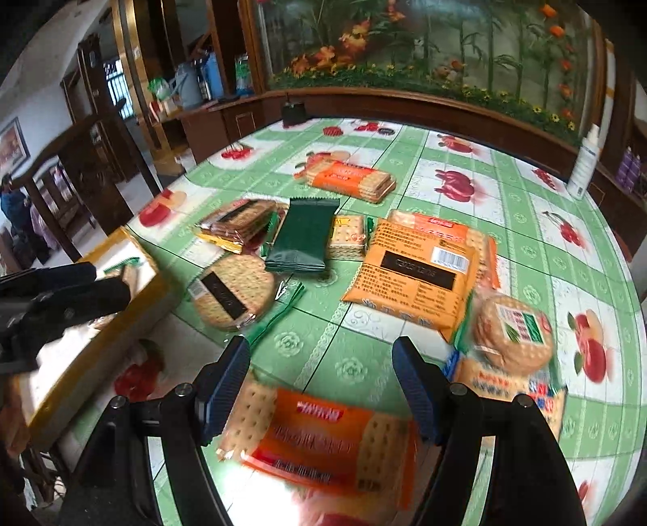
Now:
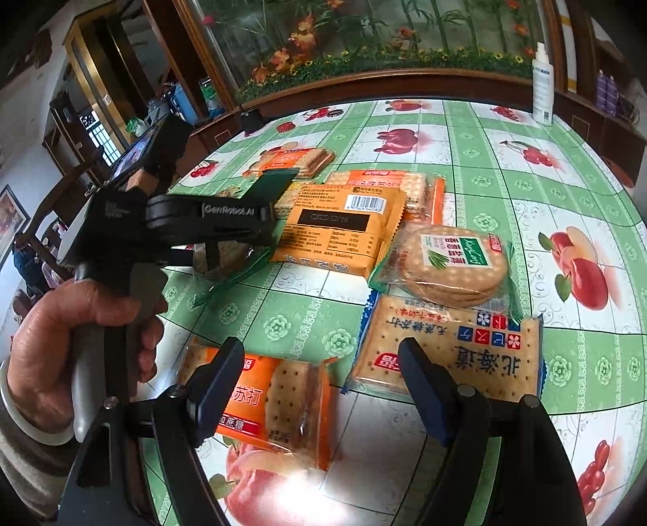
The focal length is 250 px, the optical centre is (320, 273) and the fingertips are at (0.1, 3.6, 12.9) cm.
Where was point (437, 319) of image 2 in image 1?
[504, 385]
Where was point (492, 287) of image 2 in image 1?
[544, 363]
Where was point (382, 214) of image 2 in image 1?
[465, 275]
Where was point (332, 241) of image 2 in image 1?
[419, 295]
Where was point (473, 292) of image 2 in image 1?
[534, 366]
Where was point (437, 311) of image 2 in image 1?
[504, 377]
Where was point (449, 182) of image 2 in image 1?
[504, 246]
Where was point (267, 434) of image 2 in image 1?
[357, 483]
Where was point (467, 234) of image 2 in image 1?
[525, 308]
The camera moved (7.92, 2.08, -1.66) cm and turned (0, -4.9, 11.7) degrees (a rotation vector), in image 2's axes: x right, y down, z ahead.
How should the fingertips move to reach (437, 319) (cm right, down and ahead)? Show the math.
Match in image 1: (504, 385)
Lens distortion: too large to triangulate
Depth ≈ 12.4 cm
Right of the camera ≈ 6.4 cm
Down from the camera ≈ 2.5 cm
Offset = (right, down, depth) - fingertips = (6.4, 2.5, 12.4) - (0.1, 3.6, 12.9) = (6.3, -1.1, -0.5) cm
Between the fingers? no
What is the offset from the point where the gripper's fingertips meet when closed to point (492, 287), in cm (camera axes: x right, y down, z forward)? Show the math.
Match in image 1: (544, 363)
Lens distortion: too large to triangulate
Depth ≈ 11.4 cm
Right of the camera ≈ 9.5 cm
Down from the camera ≈ 0.8 cm
Offset = (right, down, depth) - fingertips = (9.5, 0.8, 11.4) - (0.1, 3.6, 12.9) = (9.4, -2.8, -1.5) cm
Between the fingers? no
